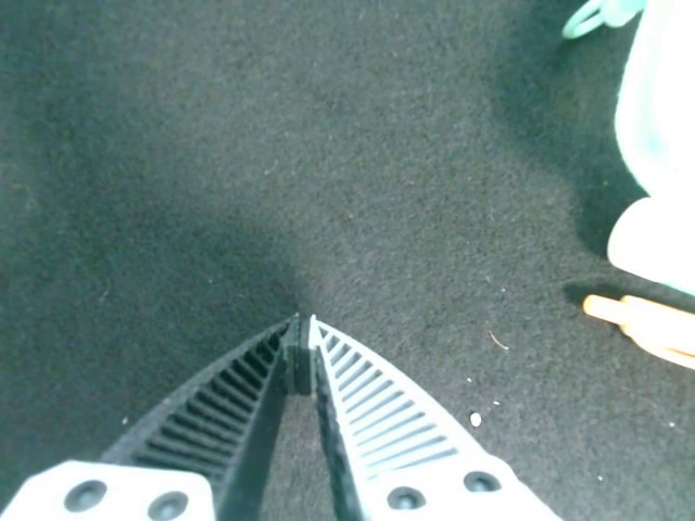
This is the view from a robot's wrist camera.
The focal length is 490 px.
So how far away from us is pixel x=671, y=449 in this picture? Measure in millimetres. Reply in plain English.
I'd say 126 mm.
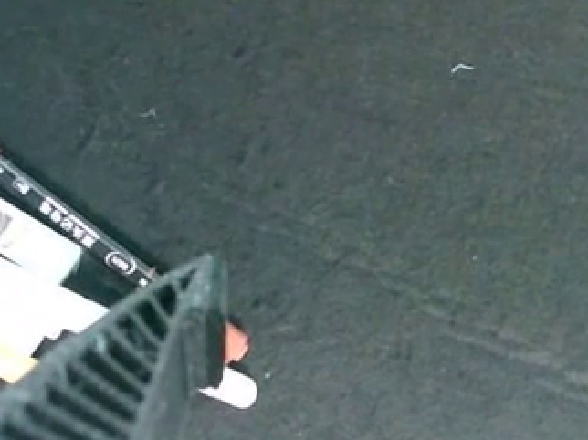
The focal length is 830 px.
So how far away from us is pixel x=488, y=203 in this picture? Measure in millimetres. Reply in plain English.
I'd say 344 mm.
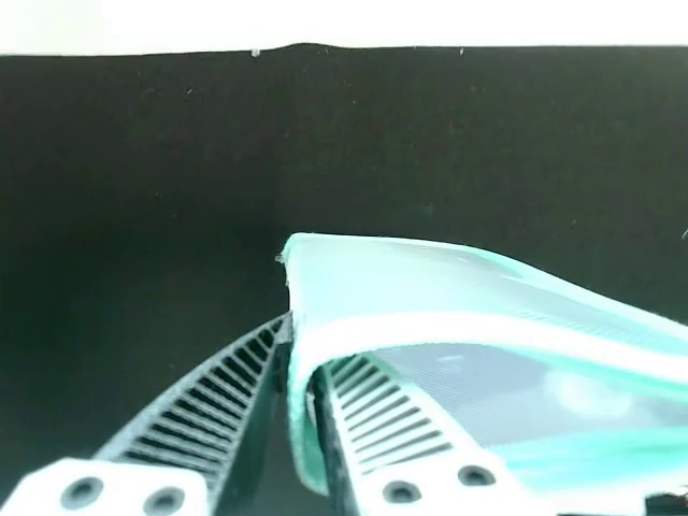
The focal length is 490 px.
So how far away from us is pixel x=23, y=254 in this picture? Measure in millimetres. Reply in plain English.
I'd say 361 mm.
